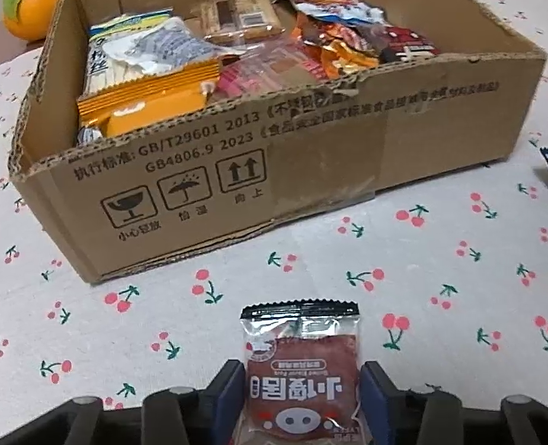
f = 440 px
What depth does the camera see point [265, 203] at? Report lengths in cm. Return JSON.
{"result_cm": 19.9}
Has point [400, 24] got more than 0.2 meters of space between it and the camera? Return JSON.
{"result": true}
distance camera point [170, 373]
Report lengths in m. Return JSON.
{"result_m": 0.174}
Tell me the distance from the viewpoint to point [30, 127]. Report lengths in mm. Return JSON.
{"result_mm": 168}
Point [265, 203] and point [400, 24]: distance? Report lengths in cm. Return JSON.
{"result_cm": 21.4}
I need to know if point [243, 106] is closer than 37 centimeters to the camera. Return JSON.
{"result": true}
